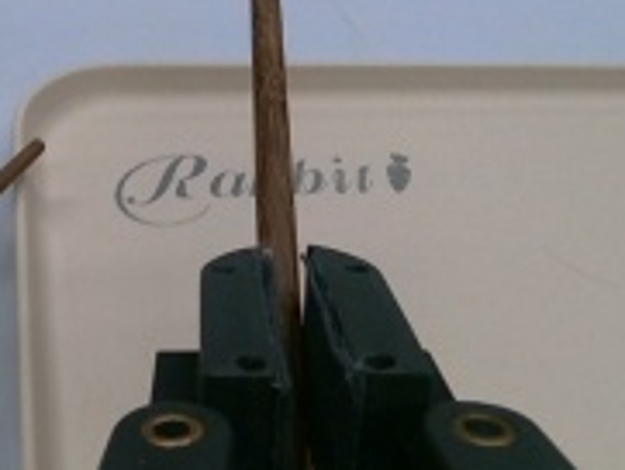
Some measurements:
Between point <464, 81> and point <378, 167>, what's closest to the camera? The closer one is point <378, 167>.
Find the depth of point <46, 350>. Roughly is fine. 18 cm, roughly.
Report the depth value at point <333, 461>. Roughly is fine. Close to 8 cm.
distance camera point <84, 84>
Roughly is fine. About 25 cm from the camera.
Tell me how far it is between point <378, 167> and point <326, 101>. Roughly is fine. 4 cm or so.
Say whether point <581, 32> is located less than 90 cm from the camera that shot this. yep
